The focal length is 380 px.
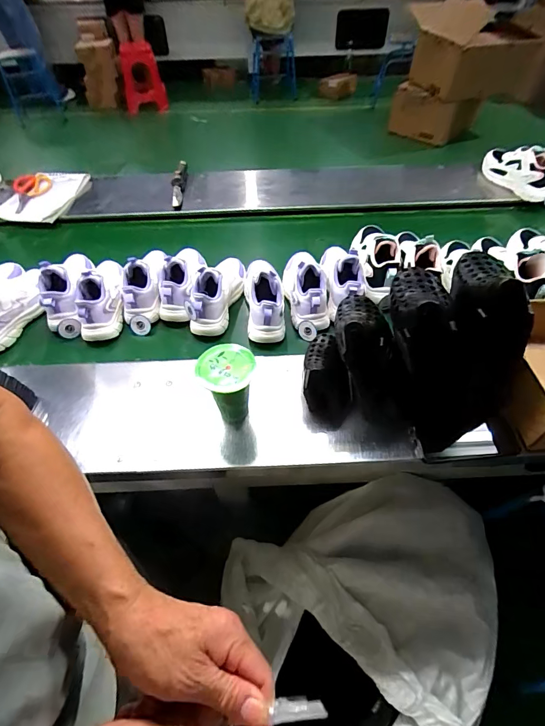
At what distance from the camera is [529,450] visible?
2.031 feet

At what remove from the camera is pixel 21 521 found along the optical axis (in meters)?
0.304

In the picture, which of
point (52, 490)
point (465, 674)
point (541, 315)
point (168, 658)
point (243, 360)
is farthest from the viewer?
point (465, 674)

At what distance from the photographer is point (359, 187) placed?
1185mm

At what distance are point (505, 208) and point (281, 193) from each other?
67.1cm

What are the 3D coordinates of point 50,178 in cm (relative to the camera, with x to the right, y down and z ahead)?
(-72.1, -59.8, 122.0)

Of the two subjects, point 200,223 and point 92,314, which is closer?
point 92,314

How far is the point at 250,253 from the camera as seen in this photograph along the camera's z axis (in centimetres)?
115.9

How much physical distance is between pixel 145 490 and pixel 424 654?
0.811 m

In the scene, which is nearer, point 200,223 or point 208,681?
point 208,681

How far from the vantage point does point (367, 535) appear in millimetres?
954

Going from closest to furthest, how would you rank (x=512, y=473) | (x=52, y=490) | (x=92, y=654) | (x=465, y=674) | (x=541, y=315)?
1. (x=52, y=490)
2. (x=92, y=654)
3. (x=541, y=315)
4. (x=465, y=674)
5. (x=512, y=473)

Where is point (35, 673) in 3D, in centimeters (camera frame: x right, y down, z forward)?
(-16.8, 22.0, 26.7)

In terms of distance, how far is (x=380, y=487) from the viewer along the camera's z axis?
1.000 metres

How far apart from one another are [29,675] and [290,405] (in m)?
0.498

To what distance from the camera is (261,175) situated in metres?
1.222

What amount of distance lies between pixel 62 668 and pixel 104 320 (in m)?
0.642

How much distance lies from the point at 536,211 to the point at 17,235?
154.8 centimetres

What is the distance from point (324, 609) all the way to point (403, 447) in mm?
505

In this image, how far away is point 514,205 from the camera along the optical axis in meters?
1.106

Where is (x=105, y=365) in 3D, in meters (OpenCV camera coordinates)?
(-0.335, 0.005, 0.754)

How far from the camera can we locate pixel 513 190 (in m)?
1.095

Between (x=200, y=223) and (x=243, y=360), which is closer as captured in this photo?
(x=243, y=360)
